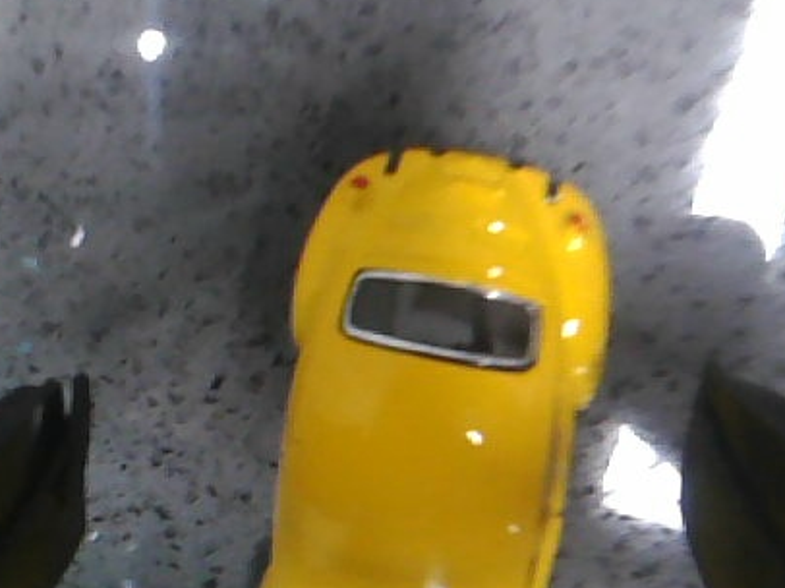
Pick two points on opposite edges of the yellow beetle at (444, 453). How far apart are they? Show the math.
True size ~ 3.3 cm
Endpoints: (287, 430), (566, 471)
Size in the image = sqrt((566 - 287)**2 + (471 - 430)**2) = 282 px
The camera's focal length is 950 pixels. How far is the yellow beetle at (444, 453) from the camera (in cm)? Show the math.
Depth = focal length * true size / size in the image = 950 * 3.3 / 282 = 11.1 cm
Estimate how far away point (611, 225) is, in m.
0.151
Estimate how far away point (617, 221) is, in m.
0.151
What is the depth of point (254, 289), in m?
0.162
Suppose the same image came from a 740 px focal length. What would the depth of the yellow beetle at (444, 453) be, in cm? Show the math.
Depth = focal length * true size / size in the image = 740 * 3.3 / 282 = 8.7 cm
